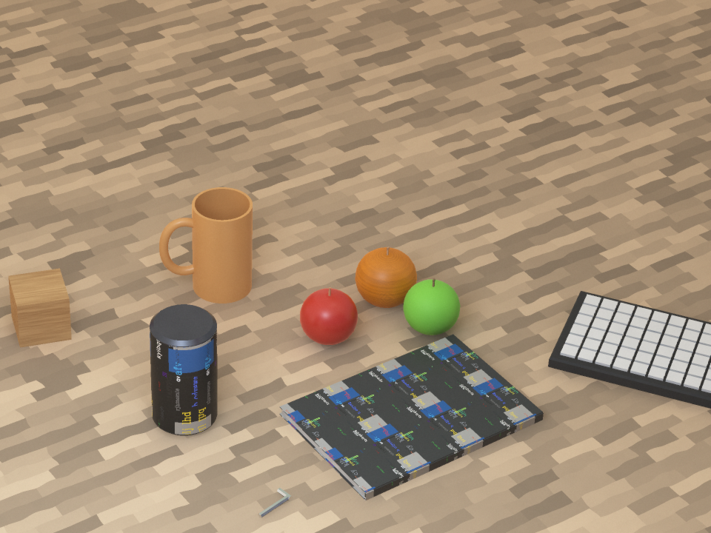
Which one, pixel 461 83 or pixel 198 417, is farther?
pixel 461 83

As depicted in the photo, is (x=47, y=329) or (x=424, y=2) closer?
(x=47, y=329)

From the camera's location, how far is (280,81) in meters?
2.544

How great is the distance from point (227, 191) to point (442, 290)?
0.852 feet

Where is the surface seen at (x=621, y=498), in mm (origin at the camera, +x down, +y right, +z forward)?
(227, 261, 1934)

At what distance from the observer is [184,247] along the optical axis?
7.356ft

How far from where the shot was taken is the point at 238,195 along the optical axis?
7.038ft

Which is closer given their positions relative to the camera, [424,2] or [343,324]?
[343,324]

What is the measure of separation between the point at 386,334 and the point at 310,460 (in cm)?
22.0

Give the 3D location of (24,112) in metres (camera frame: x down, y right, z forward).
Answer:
(-0.192, -0.412, 2.460)

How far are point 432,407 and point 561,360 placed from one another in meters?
0.160

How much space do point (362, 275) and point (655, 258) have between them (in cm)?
35.9

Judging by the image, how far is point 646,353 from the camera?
209.3cm

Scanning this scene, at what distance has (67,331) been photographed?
82.35 inches

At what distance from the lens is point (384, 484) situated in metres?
1.923

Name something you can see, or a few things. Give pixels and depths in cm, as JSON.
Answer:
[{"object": "mug", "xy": [216, 245], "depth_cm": 211.5}, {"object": "book", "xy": [409, 415], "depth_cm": 200.6}]

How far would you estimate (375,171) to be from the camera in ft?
7.820

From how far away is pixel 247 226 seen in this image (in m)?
2.120
